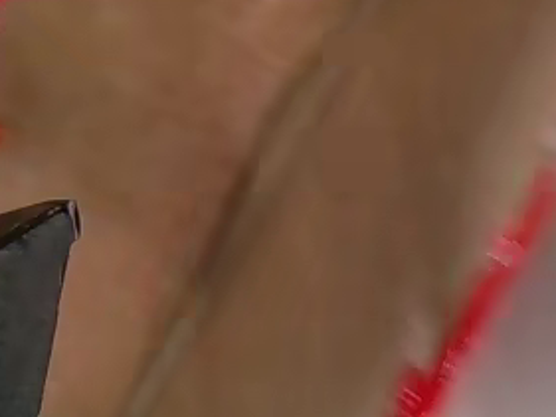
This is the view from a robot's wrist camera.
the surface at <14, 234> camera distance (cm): 8.4
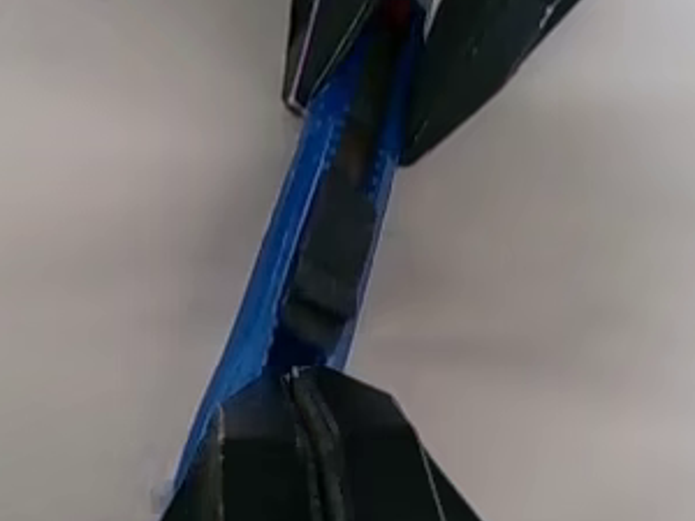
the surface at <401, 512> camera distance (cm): 6.8
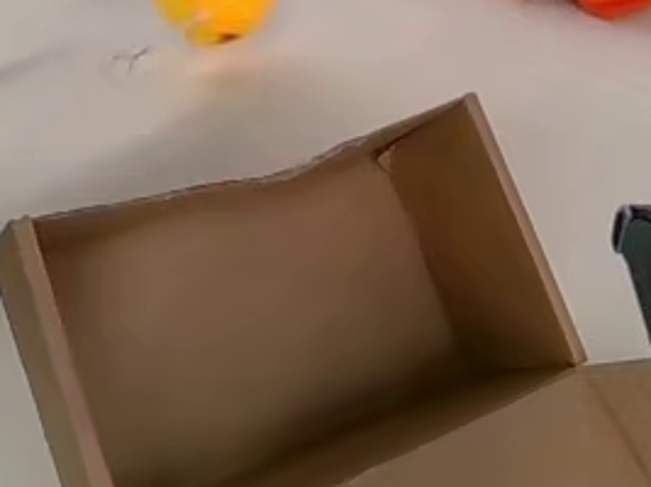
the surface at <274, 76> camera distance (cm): 51.5
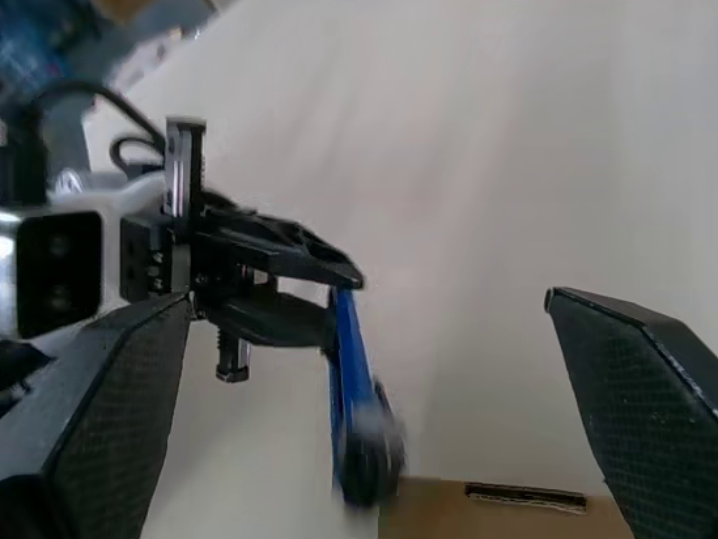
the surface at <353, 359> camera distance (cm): 15.4
